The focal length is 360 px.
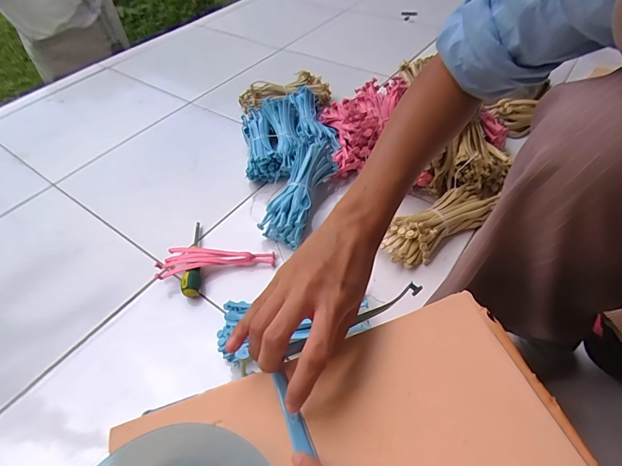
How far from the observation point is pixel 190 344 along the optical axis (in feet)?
2.137

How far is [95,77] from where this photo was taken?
106.4 centimetres

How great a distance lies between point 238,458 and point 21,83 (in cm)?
202.2

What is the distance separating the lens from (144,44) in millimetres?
1168

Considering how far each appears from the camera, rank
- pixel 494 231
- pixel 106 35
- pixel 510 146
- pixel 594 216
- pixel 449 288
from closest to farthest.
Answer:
pixel 594 216, pixel 494 231, pixel 449 288, pixel 510 146, pixel 106 35

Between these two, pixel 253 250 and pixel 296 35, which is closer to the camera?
pixel 253 250

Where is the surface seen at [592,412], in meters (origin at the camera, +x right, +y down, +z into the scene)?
(0.350, 0.224, 0.453)

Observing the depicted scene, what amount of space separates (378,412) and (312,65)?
4.099 feet

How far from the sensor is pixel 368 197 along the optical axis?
0.978 ft

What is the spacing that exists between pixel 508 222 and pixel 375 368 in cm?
14.2

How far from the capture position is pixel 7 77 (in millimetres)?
1644

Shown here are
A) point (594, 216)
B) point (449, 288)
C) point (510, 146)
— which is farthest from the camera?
point (510, 146)

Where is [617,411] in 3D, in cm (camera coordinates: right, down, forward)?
(37.6, 21.9, 44.8)

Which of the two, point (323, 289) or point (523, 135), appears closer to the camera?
point (323, 289)

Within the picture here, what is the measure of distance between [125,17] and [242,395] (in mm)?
2075

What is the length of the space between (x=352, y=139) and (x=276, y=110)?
19.3cm

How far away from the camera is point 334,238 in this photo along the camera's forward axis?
28.1 centimetres

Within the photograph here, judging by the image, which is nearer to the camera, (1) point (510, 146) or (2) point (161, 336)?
(2) point (161, 336)

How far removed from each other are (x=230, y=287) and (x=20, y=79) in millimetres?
1712

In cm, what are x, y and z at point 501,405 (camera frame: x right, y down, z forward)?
(12.6, 11.4, 24.1)

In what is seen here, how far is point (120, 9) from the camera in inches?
68.26

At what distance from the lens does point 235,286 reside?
2.025 ft

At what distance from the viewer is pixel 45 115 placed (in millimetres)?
969
